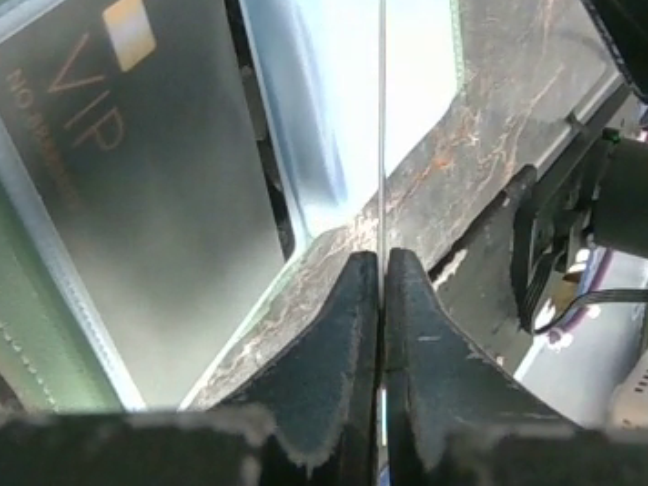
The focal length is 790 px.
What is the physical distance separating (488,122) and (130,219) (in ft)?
0.618

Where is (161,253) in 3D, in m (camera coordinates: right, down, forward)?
(-0.029, 0.002, 0.147)

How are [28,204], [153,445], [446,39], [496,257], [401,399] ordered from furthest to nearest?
[496,257] → [446,39] → [28,204] → [401,399] → [153,445]

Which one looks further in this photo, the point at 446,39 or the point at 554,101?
the point at 554,101

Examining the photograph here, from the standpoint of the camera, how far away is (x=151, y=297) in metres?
0.149

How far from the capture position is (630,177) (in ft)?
1.289

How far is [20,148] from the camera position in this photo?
115 millimetres

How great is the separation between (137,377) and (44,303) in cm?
2.8

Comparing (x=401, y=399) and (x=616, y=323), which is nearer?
(x=401, y=399)

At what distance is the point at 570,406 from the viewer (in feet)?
1.869

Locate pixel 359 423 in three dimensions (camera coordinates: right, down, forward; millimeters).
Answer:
(4, 17, 78)

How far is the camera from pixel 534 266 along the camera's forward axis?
1.199 feet

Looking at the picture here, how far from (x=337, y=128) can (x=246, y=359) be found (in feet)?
0.200

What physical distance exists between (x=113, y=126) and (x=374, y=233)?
12.3 centimetres

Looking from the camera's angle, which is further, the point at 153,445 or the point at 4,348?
the point at 4,348

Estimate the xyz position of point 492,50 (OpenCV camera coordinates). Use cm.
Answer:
(6.2, -7.1, 28.0)

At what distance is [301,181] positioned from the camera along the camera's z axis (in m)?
0.185

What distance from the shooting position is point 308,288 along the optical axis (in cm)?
21.6

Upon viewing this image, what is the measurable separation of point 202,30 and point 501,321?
0.261m

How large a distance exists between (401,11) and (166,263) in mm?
91

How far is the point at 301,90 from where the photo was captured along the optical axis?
17.1 centimetres

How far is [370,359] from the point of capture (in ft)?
0.316

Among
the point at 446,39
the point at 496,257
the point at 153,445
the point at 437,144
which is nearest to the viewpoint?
the point at 153,445
